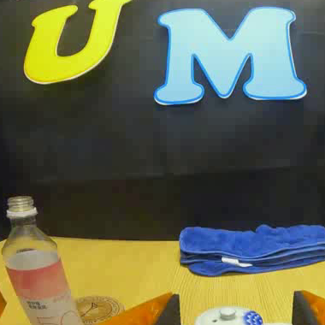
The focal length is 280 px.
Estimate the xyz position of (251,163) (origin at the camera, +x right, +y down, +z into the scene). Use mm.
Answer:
(211, 2, 621)

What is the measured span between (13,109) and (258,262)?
801mm

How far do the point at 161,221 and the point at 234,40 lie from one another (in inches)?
22.06

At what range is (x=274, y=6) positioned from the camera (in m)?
0.628

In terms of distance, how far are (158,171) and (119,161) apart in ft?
0.335

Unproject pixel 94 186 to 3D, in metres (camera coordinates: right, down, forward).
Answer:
(-0.179, 0.065, 0.694)

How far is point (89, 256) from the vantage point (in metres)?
0.575

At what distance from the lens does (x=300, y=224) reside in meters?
0.600

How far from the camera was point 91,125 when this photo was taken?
2.268 ft

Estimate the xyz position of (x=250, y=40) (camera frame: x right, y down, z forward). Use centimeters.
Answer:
(20.7, -37.0, 62.7)

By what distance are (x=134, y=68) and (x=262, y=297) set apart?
643mm

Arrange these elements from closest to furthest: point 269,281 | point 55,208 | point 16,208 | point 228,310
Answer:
1. point 228,310
2. point 16,208
3. point 269,281
4. point 55,208

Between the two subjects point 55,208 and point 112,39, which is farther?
point 55,208

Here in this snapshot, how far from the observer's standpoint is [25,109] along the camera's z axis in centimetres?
72.4

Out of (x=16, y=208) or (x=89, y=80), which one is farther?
(x=89, y=80)

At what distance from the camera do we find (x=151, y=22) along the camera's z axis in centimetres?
68.2

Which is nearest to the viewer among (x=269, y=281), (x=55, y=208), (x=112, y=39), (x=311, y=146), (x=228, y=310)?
(x=228, y=310)

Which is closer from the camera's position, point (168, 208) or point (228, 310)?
point (228, 310)

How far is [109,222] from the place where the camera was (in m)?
0.694

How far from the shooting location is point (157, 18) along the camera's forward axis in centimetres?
68.1

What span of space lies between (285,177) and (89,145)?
50.2 centimetres

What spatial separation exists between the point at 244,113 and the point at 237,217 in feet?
0.942

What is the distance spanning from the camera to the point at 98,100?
2.261 ft
